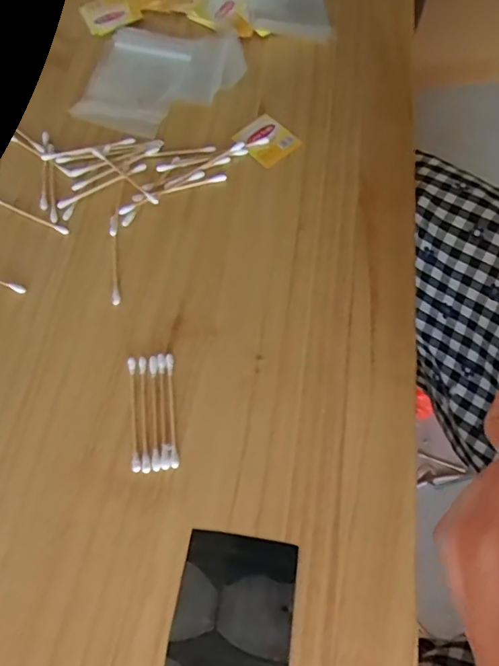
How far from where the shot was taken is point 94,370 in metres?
0.32

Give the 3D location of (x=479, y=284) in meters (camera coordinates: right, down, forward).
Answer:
(0.171, -0.036, 0.378)

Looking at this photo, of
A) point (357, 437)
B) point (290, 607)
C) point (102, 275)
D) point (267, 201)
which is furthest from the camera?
point (267, 201)

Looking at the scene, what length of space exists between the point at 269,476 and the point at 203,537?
5.0 centimetres

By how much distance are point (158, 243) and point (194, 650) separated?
0.25 m

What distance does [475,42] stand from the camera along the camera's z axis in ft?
4.74

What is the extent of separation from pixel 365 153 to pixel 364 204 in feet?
0.18

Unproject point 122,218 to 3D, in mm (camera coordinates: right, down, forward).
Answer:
(-91, -82, 365)

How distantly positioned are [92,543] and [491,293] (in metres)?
0.32

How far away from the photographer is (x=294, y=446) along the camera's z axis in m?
0.30

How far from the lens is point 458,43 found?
4.819 ft

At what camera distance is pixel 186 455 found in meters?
0.30

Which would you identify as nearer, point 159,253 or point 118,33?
point 159,253

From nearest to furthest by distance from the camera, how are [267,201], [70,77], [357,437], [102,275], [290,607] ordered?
[290,607], [357,437], [102,275], [267,201], [70,77]

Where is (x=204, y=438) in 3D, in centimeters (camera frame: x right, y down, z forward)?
(-2.7, 6.3, 30.4)

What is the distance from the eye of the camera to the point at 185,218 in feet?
1.23

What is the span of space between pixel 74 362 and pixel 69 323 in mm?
28

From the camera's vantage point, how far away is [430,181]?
401 mm

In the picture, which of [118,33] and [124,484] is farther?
[118,33]

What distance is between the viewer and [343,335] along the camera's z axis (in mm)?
335

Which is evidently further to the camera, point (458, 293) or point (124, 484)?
point (458, 293)

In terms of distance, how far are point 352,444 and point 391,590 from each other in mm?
80

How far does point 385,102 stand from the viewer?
1.435 feet
